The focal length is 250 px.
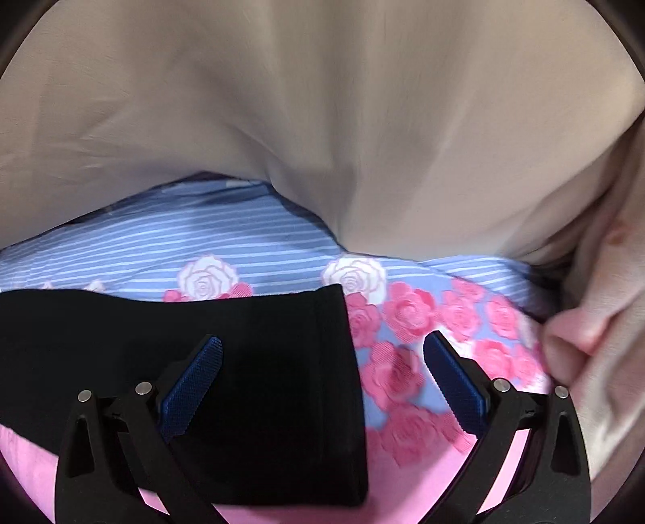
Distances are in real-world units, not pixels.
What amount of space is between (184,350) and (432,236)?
0.508 ft

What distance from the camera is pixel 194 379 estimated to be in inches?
3.16

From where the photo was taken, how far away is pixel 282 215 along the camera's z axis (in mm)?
171

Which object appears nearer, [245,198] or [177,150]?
[177,150]

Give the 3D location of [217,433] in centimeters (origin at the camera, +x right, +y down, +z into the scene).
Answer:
(-5.2, 8.6, 9.5)

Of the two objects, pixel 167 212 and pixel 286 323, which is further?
pixel 167 212

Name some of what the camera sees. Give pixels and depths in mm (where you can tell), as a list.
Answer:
- pants [242, 362]: 118 mm
- large beige draped cloth [322, 121]

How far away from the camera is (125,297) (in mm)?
137

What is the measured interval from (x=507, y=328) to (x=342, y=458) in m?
0.133

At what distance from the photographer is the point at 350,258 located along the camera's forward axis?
154mm

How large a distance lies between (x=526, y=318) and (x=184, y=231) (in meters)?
0.265

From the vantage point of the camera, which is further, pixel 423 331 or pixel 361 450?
pixel 423 331

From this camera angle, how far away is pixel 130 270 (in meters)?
0.149

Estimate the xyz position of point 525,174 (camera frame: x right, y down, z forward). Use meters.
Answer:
(0.097, -0.042, 0.083)

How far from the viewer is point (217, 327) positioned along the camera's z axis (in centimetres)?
12.8

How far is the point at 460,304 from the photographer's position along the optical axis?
138 mm

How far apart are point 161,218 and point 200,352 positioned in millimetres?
127

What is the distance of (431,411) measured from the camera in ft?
0.332
